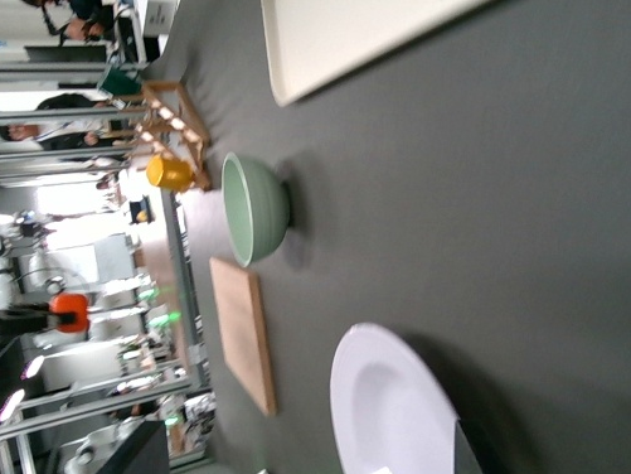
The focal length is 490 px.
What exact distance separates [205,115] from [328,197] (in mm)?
536

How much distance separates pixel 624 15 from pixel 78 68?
1.436 meters

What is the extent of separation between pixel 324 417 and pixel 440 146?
39.6cm

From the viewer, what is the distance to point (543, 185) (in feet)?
0.774

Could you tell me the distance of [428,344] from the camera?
1.154 feet

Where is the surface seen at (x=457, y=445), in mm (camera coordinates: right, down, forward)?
(42, 61, 137)

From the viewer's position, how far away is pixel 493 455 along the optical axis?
0.121 metres

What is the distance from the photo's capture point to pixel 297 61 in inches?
19.13

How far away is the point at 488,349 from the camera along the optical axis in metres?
0.290

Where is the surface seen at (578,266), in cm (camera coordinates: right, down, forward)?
(12.3, 1.4, 22.2)

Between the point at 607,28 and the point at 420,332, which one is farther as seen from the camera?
the point at 420,332

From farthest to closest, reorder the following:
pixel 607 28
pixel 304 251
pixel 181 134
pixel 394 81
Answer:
1. pixel 181 134
2. pixel 304 251
3. pixel 394 81
4. pixel 607 28

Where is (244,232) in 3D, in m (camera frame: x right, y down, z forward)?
(-0.087, -0.005, 0.613)

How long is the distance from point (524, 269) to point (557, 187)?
4.9cm

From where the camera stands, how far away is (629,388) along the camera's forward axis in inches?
8.09

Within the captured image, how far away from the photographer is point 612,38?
0.195 metres

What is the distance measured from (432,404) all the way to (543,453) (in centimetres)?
6.6

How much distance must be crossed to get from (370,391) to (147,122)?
3.161ft

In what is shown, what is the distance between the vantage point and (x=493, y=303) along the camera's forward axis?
0.922 feet

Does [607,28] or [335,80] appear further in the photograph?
[335,80]

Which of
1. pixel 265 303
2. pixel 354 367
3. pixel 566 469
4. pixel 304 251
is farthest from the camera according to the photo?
pixel 265 303

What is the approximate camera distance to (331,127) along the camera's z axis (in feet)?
1.473

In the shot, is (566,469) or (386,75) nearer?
(566,469)
